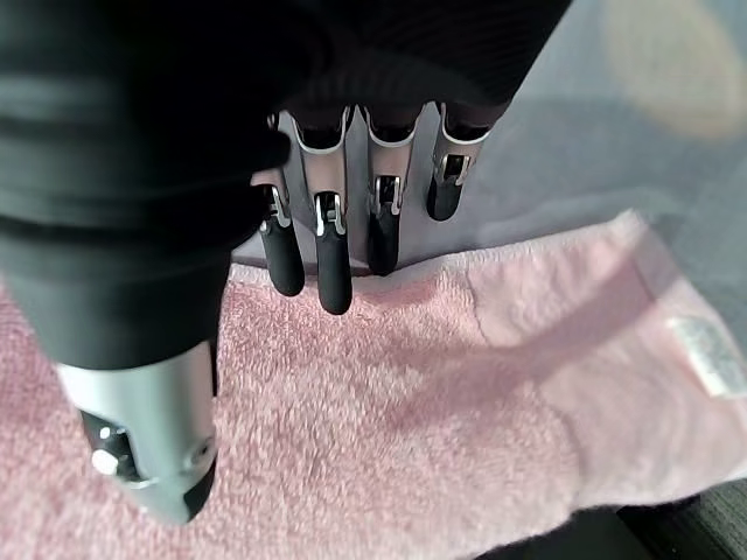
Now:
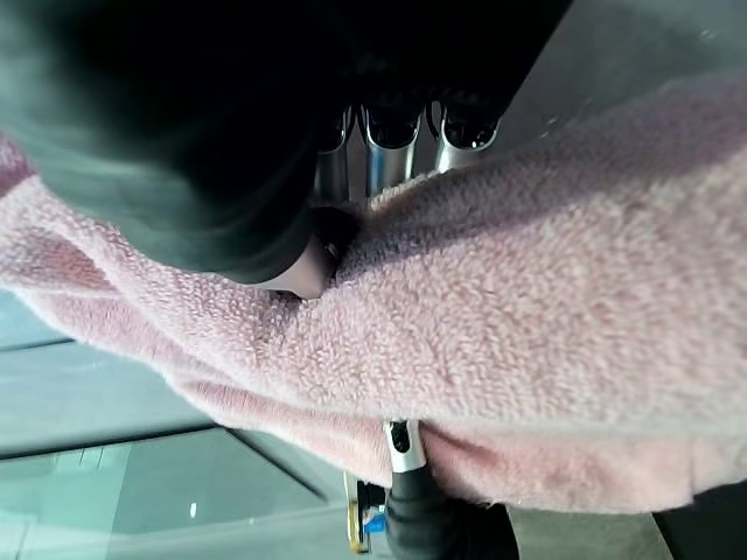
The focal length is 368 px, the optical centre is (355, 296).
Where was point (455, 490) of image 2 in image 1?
out of view
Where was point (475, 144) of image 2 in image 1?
on the gripper
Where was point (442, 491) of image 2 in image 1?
out of view
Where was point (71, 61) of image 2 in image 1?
on the gripper
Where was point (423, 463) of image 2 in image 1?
out of view
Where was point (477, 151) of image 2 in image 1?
on the gripper
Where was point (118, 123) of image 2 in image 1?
on the gripper
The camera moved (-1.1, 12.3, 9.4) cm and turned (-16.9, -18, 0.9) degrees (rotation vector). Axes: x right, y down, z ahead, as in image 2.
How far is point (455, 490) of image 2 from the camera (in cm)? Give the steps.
Same point in image 1: out of view, so can't triangulate
Depth by eye ≈ 19.3 cm
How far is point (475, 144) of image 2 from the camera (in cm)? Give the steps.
Same point in image 1: it moves with the camera, so can't triangulate
Depth by eye ≈ 9.8 cm
